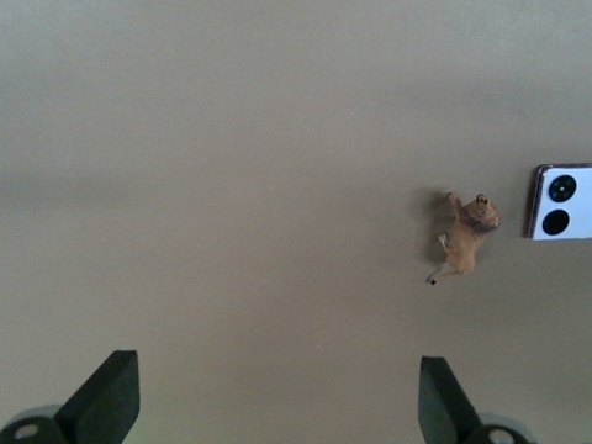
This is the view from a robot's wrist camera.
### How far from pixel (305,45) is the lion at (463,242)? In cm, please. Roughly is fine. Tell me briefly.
I'd say 25 centimeters.

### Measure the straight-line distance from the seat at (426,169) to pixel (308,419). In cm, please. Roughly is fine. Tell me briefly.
I can't spot any seat.

